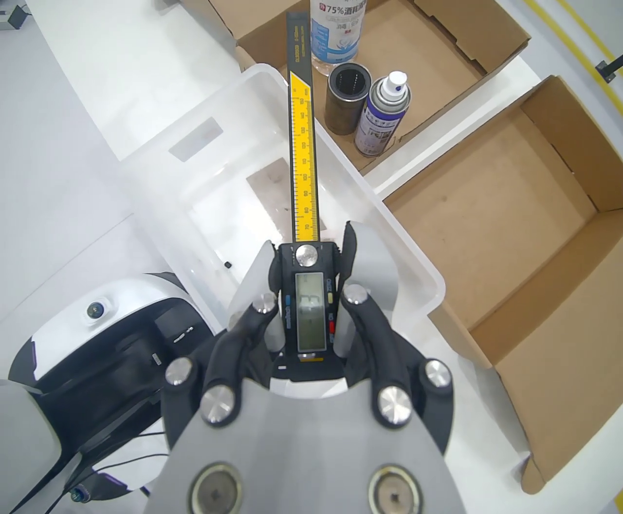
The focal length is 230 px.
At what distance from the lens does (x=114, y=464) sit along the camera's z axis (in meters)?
0.593

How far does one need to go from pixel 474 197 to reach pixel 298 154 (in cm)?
29.9

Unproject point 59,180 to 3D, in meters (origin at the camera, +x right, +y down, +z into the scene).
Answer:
(-1.190, -0.319, 1.013)

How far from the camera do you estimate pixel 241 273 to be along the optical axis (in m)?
0.307

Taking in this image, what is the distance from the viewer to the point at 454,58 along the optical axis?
1.083 ft

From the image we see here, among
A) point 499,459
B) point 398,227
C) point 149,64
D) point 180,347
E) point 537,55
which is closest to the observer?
point 398,227

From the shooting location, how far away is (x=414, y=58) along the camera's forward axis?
1.086ft

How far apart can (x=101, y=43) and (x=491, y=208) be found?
0.653m

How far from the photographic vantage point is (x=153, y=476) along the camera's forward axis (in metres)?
0.610

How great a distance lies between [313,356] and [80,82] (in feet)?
1.733

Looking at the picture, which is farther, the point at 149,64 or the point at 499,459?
the point at 149,64

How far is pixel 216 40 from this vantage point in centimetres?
33.4

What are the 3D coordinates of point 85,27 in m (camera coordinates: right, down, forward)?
(-0.383, -0.377, 0.338)

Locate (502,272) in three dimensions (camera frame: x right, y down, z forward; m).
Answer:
(0.261, 0.033, 0.308)

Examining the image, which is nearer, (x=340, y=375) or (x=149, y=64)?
(x=340, y=375)

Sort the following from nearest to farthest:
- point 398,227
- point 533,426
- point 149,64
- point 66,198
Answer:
point 398,227
point 533,426
point 149,64
point 66,198

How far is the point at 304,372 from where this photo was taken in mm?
110

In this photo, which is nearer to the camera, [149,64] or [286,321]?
[286,321]

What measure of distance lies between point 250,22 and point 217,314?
343 mm

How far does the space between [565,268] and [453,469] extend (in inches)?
12.00

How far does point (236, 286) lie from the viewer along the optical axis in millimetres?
306

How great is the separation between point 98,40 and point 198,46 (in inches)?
7.14

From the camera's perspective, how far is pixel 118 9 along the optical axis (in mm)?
340
